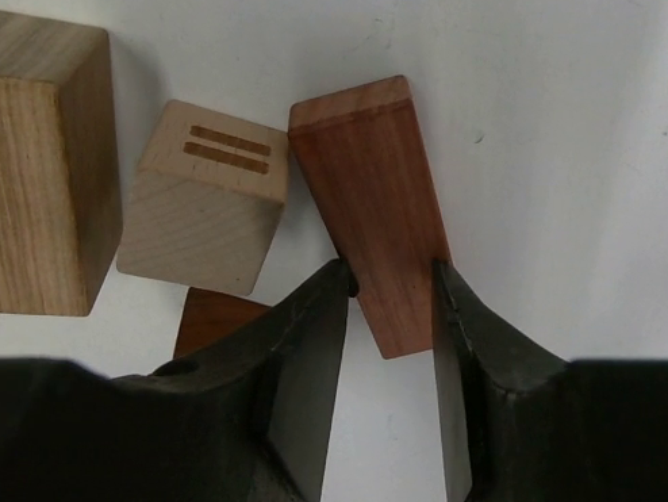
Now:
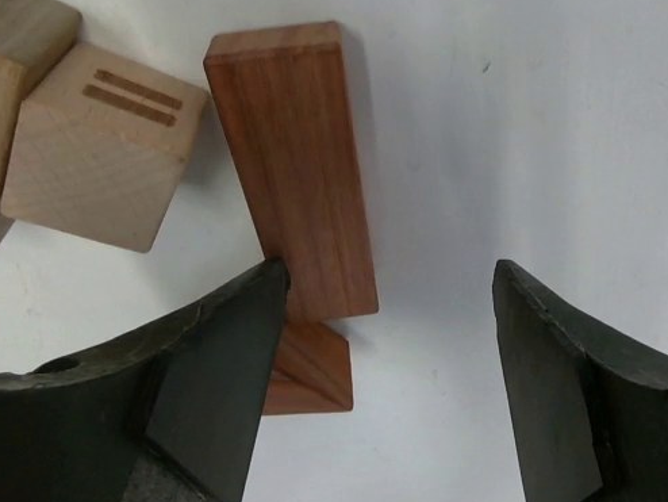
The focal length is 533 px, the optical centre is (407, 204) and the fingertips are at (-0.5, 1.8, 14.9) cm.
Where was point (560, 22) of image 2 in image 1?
[553, 106]
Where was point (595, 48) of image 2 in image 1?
[581, 132]
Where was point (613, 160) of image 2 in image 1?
[584, 233]
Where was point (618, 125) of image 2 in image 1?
[593, 202]
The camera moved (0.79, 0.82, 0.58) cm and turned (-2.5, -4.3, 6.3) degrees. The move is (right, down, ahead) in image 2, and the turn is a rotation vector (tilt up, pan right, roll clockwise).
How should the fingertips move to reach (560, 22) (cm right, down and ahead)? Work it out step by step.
In image 1: (553, 106)
Lens distortion: small
Without the rotation = (553, 106) rotated by (2.5, 4.3, -6.3) degrees = (585, 61)
Parallax in y = 61 - 22 = 39 px
Pixels from centre = 61 - 204 = -143 px
Depth = (focal length * move down - pixels from centre * move ahead) / parallax = (533 * 0.82 - (-143) * 0.58) / 39 = (437.06 - (-82.94)) / 39 = 520 / 39 = 13.3 cm
Right of the camera = (x - centre x) * depth / focal length = (560 - 407) * 13.3 / 533 = 3.8 cm
Down from the camera = (y - centre y) * depth / focal length = (22 - 204) * 13.3 / 533 = -4.5 cm
From the fingertips = (right, down, depth) - fingertips = (3.8, -4.5, 13.3) - (-0.5, 1.8, 14.9) = (4.3, -6.3, -1.6) cm
Between the fingers? no
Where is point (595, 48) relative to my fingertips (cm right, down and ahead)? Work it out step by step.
In image 1: (581, 132)
Lens distortion: small
Without the rotation = (581, 132) rotated by (2.5, 4.3, -6.3) degrees = (617, 84)
Parallax in y = 84 - 48 = 36 px
Pixels from centre = 84 - 204 = -120 px
Depth = (focal length * move down - pixels from centre * move ahead) / parallax = (533 * 0.82 - (-120) * 0.58) / 36 = (437.06 - (-69.6)) / 36 = 506.66 / 36 = 14.1 cm
Right of the camera = (x - centre x) * depth / focal length = (595 - 407) * 14.1 / 533 = 5.0 cm
Down from the camera = (y - centre y) * depth / focal length = (48 - 204) * 14.1 / 533 = -4.1 cm
From the fingertips = (right, down, depth) - fingertips = (5.0, -4.1, 14.1) - (-0.5, 1.8, 14.9) = (5.5, -5.9, -0.8) cm
Between the fingers? no
